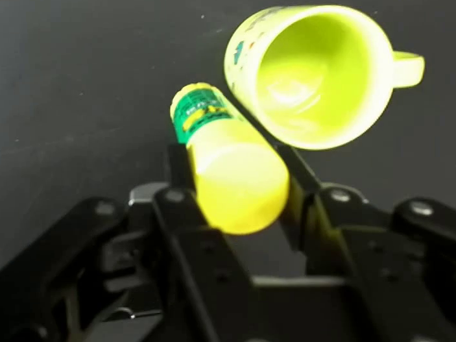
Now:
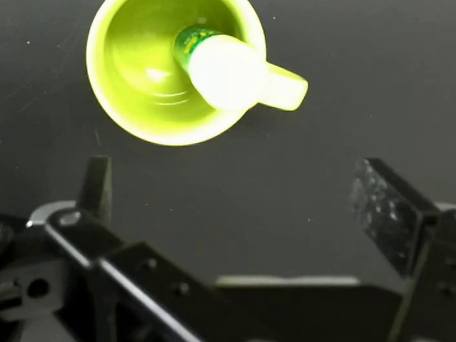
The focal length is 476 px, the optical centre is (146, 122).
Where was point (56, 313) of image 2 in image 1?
on the gripper
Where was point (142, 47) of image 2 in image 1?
[276, 77]
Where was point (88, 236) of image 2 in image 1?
on the gripper
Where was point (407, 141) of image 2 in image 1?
out of view
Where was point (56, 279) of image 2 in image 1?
on the gripper
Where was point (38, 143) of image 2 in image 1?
hidden
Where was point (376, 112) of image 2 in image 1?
out of view
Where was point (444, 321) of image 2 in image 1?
on the gripper
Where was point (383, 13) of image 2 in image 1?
out of view
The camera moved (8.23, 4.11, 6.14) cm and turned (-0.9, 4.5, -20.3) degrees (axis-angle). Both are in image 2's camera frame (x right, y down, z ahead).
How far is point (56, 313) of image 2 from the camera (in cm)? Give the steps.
Match in image 1: it moves with the camera, so can't triangulate
Depth ~ 11.5 cm
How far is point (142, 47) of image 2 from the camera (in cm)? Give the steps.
Match in image 1: (276, 77)
Lens distortion: small
With the camera's turn undone = (276, 77) rotated by (0.9, -4.5, 20.3) degrees = (246, 111)
Disparity in x = 246 - 142 = 104 px
Pixels from centre = 246 - 146 = 100 px
Depth = (focal length * move right - pixels from centre * move ahead) / disparity = (476 * 8.23 - 100 * 6.14) / 104 = (3917.48 - 614) / 104 = 3303.48 / 104 = 31.8 cm
